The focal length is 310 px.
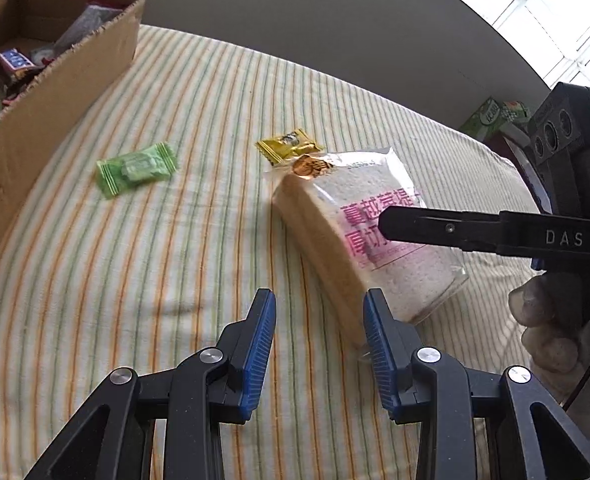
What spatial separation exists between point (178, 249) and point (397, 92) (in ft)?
2.661

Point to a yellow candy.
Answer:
[289, 145]

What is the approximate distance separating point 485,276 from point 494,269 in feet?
0.081

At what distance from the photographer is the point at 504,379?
6.2 cm

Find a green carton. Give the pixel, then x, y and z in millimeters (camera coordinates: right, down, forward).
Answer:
[494, 118], at (610, -367, 748)

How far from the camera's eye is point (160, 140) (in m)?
0.175

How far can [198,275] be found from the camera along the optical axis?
145mm

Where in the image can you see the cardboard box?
(25,105)

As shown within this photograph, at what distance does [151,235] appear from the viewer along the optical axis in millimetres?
145

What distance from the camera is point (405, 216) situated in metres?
0.145

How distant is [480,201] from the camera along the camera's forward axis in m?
0.311

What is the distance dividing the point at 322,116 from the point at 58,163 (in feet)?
0.706

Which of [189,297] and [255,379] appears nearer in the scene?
[255,379]

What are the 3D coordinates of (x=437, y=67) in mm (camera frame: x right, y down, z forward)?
(385, -468, 680)

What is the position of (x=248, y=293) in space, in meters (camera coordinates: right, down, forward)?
(-0.023, 0.027, 0.151)

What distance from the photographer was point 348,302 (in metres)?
0.151

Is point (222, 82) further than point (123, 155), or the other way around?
point (222, 82)

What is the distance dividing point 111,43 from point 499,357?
0.360 meters

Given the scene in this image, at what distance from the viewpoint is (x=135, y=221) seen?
14.4 centimetres

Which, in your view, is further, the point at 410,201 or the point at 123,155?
the point at 410,201

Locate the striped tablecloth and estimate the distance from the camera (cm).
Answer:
(125, 285), 12.6 cm

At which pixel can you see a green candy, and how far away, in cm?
[136, 167], 15.4 cm
